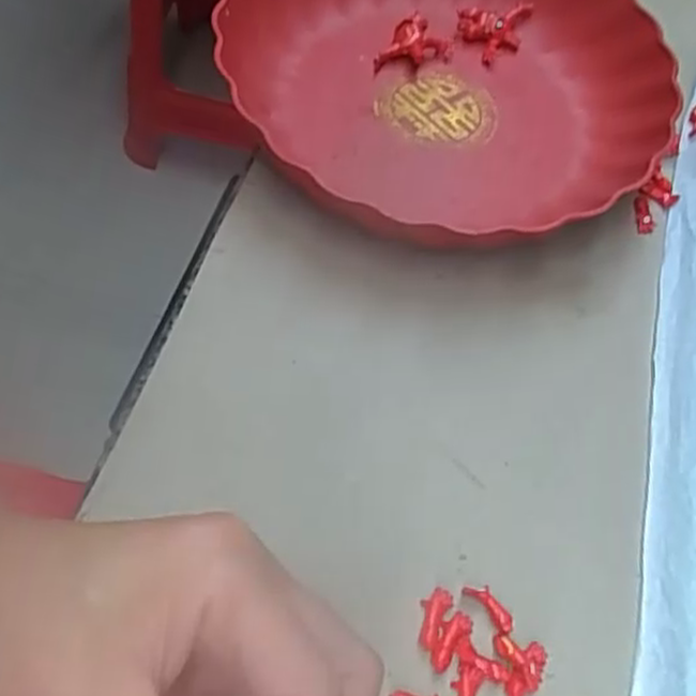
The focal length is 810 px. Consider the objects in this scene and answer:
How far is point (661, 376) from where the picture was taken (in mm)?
377

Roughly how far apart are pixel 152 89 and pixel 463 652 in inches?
44.44

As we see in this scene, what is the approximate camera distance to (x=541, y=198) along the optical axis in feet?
1.389

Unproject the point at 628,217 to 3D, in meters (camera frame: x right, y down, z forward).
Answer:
(0.150, -0.070, 0.426)

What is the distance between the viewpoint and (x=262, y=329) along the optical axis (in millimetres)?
375

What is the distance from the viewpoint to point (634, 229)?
0.423 meters

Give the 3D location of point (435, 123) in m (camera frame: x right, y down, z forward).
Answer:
(0.049, -0.125, 0.443)

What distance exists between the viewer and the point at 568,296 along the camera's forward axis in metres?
0.397

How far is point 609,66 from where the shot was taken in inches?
17.91

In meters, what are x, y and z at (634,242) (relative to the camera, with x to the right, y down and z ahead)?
(0.151, -0.056, 0.420)

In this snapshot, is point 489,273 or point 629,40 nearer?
point 489,273

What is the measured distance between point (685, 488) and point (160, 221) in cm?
120.6

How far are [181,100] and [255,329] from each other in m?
0.932

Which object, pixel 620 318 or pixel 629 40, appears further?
pixel 629 40

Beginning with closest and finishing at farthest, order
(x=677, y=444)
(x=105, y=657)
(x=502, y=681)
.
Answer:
(x=105, y=657), (x=502, y=681), (x=677, y=444)

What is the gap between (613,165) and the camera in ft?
1.391

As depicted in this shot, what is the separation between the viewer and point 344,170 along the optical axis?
0.421 m

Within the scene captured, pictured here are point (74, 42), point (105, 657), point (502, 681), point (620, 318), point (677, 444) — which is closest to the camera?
point (105, 657)

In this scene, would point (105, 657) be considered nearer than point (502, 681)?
Yes

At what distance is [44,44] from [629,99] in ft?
4.386

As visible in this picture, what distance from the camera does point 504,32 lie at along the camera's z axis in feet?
1.547

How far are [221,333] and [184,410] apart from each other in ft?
0.130

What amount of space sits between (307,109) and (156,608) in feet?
1.042
